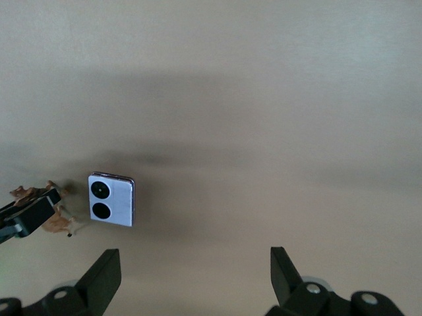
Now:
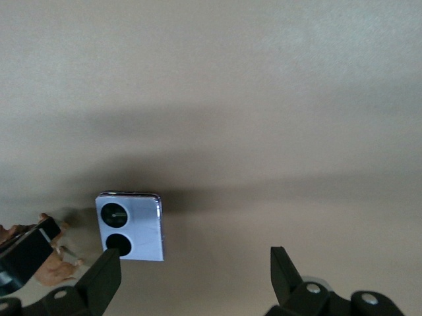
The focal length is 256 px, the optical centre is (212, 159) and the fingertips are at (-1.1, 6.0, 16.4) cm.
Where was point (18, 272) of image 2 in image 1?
[27, 226]
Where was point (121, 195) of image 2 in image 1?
[106, 177]
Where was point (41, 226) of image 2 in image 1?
[48, 194]
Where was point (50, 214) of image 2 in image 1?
[55, 182]
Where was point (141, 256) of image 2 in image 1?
[116, 221]
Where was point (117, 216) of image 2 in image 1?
[102, 191]
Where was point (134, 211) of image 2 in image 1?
[114, 189]
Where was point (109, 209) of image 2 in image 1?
[97, 185]
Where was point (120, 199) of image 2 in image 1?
[106, 179]
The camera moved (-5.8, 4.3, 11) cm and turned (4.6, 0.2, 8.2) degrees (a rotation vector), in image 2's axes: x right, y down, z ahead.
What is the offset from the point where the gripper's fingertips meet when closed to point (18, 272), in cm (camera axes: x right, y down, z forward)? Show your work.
Same point in image 1: (27, 226)
Lens distortion: small, but the point shifts too little to triangulate reliably
Depth by eye: about 20.9 cm
Right of the camera: about -16.0 cm
Down from the camera: about 9.4 cm
From the fingertips = (right, down, depth) - fingertips = (-16.0, 9.4, 20.9) - (-1.1, 6.0, 16.4) = (-14.9, 3.4, 4.5) cm
Between the fingers? no
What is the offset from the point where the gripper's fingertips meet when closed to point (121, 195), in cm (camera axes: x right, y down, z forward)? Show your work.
Same point in image 1: (106, 177)
Lens distortion: small
Corrected for the turn = (106, 177) rotated by (-4.6, -0.2, -8.2) degrees = (109, 213)
Disparity in y = 213 - 195 = 18 px
Pixels from centre = 213 - 159 = 54 px
Depth = (focal length * move down - pixels from centre * move ahead) / disparity = (256 * 4.3 - 54 * 11) / 18 = (1100.8 - 594) / 18 = 506.8 / 18 = 28.2 cm
Right of the camera = (x - centre x) * depth / focal length = (121 - 212) * 28.2 / 256 = -10.0 cm
Down from the camera = (y - centre y) * depth / focal length = (195 - 159) * 28.2 / 256 = 4.0 cm
From the fingertips = (right, down, depth) - fingertips = (-10.0, 4.0, 28.2) - (-1.1, 6.0, 16.4) = (-8.9, -2.0, 11.8) cm
Between the fingers? no
